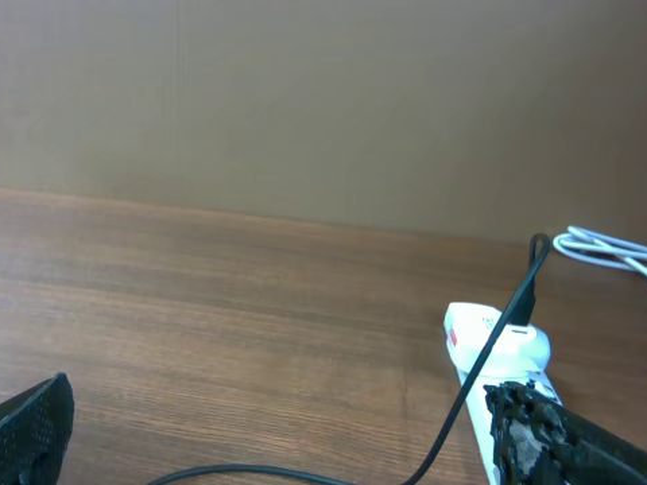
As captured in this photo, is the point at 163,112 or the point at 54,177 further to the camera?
the point at 54,177

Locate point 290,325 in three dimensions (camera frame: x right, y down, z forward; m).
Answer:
(-0.032, 0.078, 0.414)

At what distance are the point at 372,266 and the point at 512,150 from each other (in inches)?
9.46

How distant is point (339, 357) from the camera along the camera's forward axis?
38.1 centimetres

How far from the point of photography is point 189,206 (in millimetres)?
632

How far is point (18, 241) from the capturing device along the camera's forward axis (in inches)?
19.31

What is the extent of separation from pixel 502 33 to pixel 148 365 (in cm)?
52.0

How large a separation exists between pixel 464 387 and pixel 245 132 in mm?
412

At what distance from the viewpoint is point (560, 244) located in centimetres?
62.1

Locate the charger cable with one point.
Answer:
(472, 377)

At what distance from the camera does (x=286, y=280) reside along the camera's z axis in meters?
0.482

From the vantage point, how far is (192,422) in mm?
300

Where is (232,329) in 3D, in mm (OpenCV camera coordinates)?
(-84, 80, 397)

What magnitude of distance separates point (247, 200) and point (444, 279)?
0.290 metres

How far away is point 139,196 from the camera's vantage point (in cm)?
63.1

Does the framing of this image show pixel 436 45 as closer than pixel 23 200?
Yes

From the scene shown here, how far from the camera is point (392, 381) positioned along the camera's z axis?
0.363 meters

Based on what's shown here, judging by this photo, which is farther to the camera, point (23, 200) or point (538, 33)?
point (23, 200)
